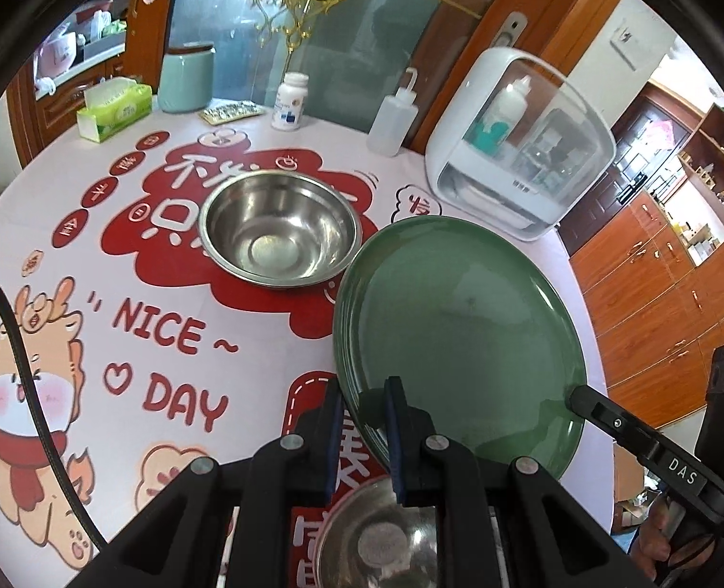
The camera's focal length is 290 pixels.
Question: Depth estimate for the surface at (582, 208), please. Round it. Write numbers in words.
Answer: two hundred nineteen centimetres

Question: distance camera the surface at (325, 336)
Round it. Write numbers in words.
Answer: twenty-six centimetres

Question: Find the distance between the surface at (405, 552) and the camera. Round it. Write numbers in words.
Answer: fifteen centimetres

Question: Need depth of the surface at (606, 373) from the camera. Round it. Write numbers in words.
Answer: one hundred twenty-seven centimetres

Question: Need to know if the surface at (291, 191) is further from the camera than the surface at (228, 503).
Answer: yes

